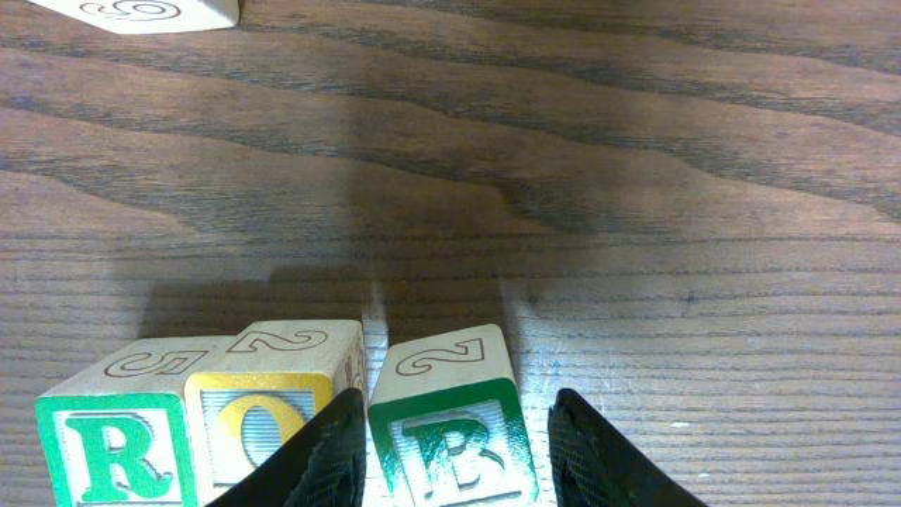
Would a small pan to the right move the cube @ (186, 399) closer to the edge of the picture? Yes
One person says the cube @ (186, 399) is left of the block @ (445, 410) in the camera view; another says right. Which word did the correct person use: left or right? Left
